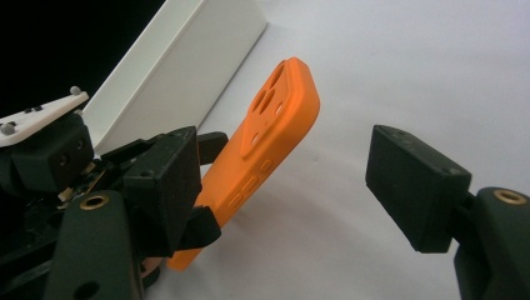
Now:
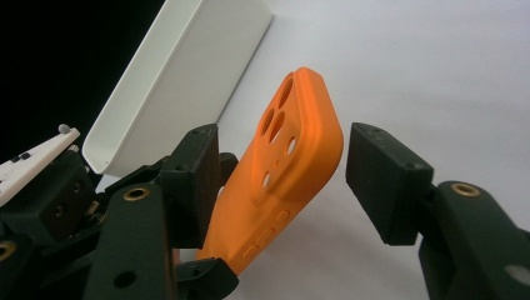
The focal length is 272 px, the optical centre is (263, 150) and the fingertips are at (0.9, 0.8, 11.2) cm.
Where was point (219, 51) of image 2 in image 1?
[215, 49]
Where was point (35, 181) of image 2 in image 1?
[43, 132]
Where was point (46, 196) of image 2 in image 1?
[54, 145]
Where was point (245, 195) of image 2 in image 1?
[235, 156]
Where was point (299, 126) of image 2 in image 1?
[286, 94]
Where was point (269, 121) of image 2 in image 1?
[260, 100]
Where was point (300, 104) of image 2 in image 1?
[289, 80]
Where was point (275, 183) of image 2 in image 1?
[262, 137]
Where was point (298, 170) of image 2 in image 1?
[281, 128]
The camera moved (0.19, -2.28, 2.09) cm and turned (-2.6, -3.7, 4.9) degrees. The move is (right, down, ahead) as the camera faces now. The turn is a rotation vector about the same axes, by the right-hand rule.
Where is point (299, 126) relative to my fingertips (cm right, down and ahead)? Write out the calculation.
In image 1: (286, 94)
Lens distortion: small
Corrected for the turn = (286, 94) rotated by (2.6, 3.7, -4.9) degrees = (299, 78)
Shift in y = 78 − 126 = -48 px
Pixels from centre = 78 − 150 = -72 px
Depth = (focal length × move down − pixels from centre × move ahead) / shift = (272 × (-2.28) − (-72) × 2.09) / (-48) = (-620.16 − (-150.48)) / (-48) = -469.68 / (-48) = 9.8 cm
Right of the camera = (x − centre x) × depth / focal length = (299 − 263) × 9.8 / 272 = 1.3 cm
Down from the camera = (y − centre y) × depth / focal length = (126 − 150) × 9.8 / 272 = -0.9 cm
Offset = (right, down, depth) − fingertips = (1.3, -0.9, 9.8) − (0.9, 0.8, 11.2) = (0.4, -1.7, -1.4) cm
If I closed now, would that point be between the fingertips? no
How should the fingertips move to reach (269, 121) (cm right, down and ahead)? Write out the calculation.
In image 1: (260, 100)
Lens distortion: small
Corrected for the turn = (260, 100) rotated by (2.6, 3.7, -4.9) degrees = (273, 87)
Shift in y = 87 − 121 = -34 px
Pixels from centre = 87 − 150 = -63 px
Depth = (focal length × move down − pixels from centre × move ahead) / shift = (272 × (-2.28) − (-63) × 2.09) / (-34) = (-620.16 − (-131.67)) / (-34) = -488.49 / (-34) = 14.4 cm
Right of the camera = (x − centre x) × depth / focal length = (269 − 263) × 14.4 / 272 = 0.3 cm
Down from the camera = (y − centre y) × depth / focal length = (121 − 150) × 14.4 / 272 = -1.5 cm
Offset = (right, down, depth) − fingertips = (0.3, -1.5, 14.4) − (0.9, 0.8, 11.2) = (-0.6, -2.3, 3.2) cm
If I closed now, would that point be between the fingertips? no
